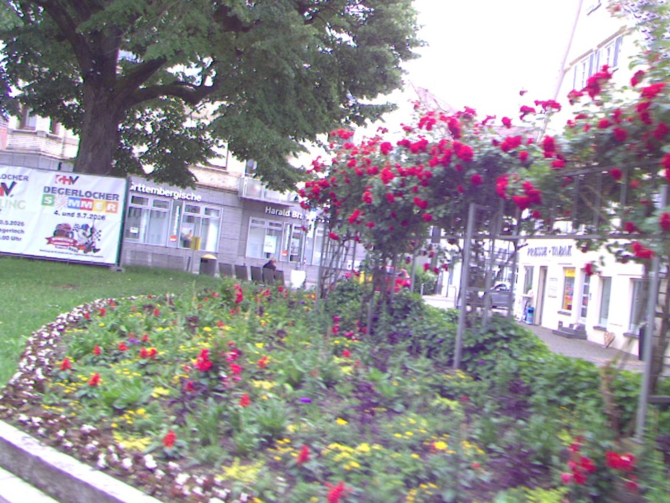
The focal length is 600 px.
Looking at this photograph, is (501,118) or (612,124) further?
(501,118)

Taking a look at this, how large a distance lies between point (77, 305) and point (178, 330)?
233 centimetres

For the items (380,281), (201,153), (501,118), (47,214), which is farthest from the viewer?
(201,153)

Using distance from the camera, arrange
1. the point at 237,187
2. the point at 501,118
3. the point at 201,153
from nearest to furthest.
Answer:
the point at 501,118 < the point at 201,153 < the point at 237,187

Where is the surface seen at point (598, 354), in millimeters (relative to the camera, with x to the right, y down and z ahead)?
(7317, 2755, 15776)

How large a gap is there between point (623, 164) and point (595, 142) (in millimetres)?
382

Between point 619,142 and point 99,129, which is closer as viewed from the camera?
point 619,142

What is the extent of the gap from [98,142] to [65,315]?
26.1 feet

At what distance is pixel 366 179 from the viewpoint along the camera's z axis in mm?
7597

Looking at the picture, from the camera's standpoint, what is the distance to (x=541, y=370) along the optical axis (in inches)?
185

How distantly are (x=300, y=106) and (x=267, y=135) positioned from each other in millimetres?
2943

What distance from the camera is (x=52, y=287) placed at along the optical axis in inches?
434

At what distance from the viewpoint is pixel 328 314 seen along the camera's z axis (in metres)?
8.47

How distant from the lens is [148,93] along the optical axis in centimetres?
1590

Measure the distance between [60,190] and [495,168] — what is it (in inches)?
430

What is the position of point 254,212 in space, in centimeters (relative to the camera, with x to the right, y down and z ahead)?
(-388, -187, 3148)

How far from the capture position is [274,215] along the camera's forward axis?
31.9 m

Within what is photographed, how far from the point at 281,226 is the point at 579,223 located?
2837cm

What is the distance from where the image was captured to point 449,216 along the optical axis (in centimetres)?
587

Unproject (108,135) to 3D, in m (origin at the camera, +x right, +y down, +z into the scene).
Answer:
(-5.01, -2.51, 14.80)

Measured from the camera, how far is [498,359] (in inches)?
208

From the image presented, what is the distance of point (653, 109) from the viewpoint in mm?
2936

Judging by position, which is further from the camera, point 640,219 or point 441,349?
point 441,349
